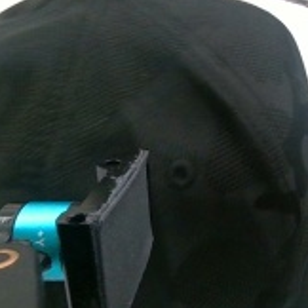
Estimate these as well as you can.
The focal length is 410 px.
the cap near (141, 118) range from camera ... 0.133 m.
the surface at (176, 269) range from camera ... 0.135 m.
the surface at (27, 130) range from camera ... 0.140 m.
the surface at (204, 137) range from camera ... 0.131 m.
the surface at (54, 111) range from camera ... 0.138 m.
